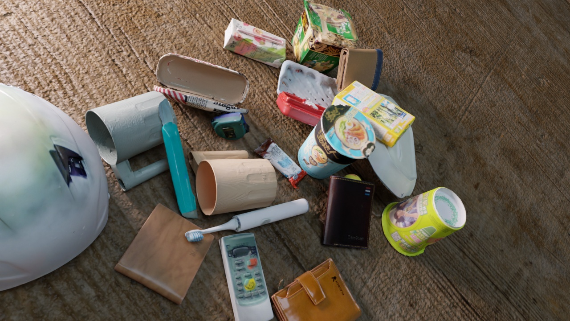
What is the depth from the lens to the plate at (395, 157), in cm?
83.4
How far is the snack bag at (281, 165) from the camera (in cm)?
73.2
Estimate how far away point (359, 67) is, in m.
0.83
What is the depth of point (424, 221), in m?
0.71
